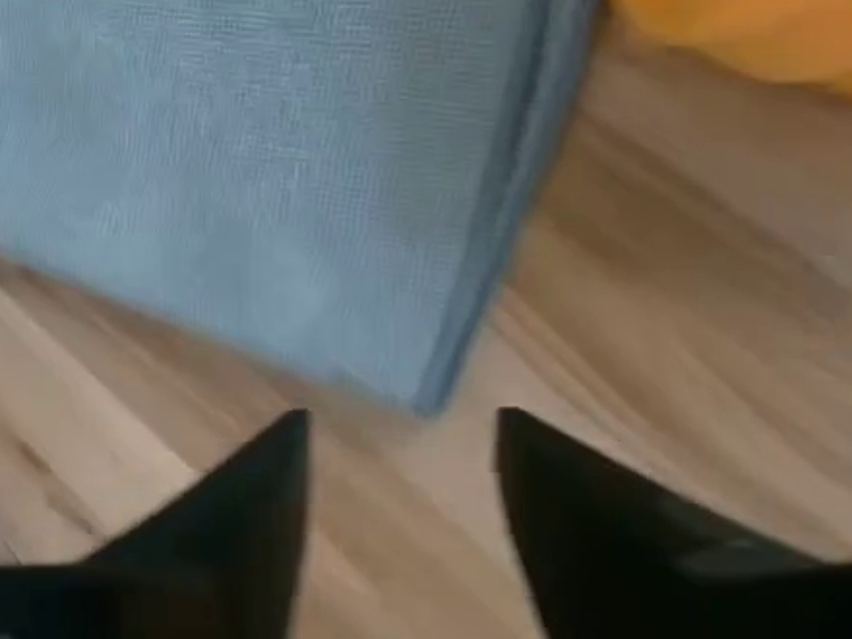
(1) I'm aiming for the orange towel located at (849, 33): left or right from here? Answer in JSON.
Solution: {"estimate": "right"}
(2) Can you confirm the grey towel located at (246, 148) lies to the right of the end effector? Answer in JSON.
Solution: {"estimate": false}
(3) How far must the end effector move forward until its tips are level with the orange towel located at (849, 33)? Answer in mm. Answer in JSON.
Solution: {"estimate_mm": 26}
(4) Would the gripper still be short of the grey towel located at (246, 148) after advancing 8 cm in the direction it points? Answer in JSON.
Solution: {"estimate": true}
